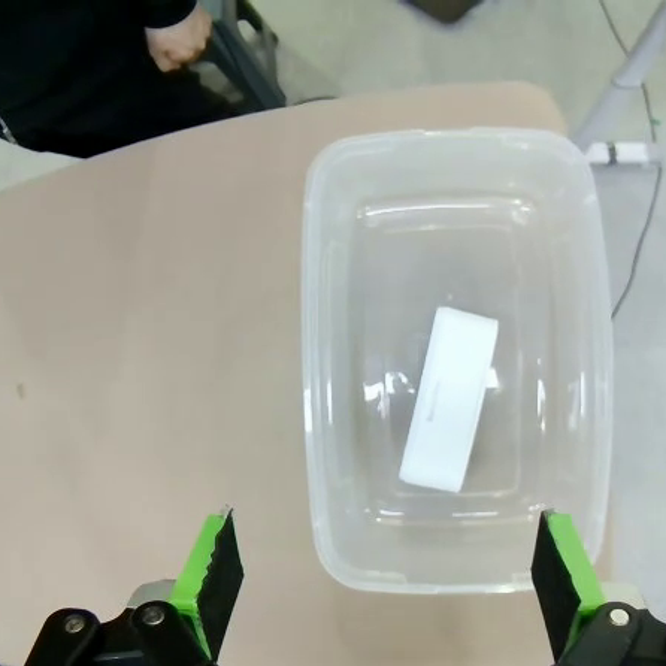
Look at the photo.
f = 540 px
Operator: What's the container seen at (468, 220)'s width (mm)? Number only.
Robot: 213
